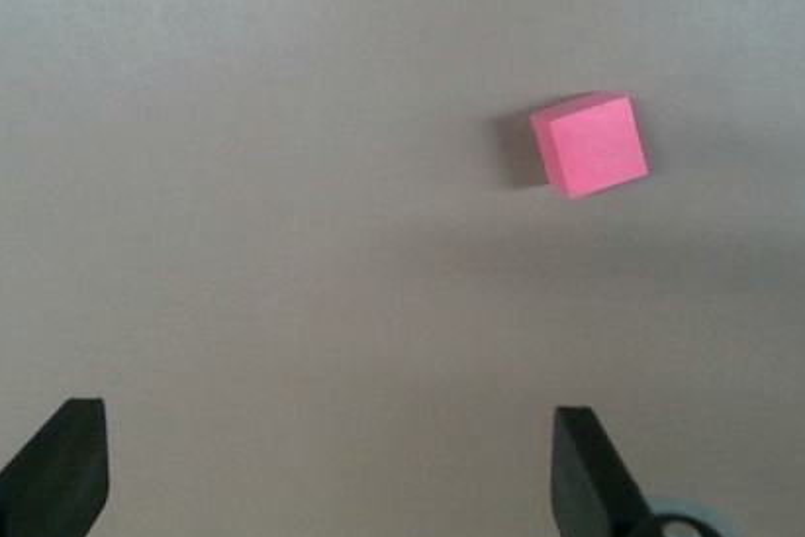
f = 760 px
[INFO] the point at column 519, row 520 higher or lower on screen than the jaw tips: lower
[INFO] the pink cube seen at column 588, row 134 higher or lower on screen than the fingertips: higher
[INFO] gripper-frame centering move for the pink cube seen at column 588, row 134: right by 15.9 centimeters, up by 4.8 centimeters
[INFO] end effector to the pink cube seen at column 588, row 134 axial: 38.3 centimeters
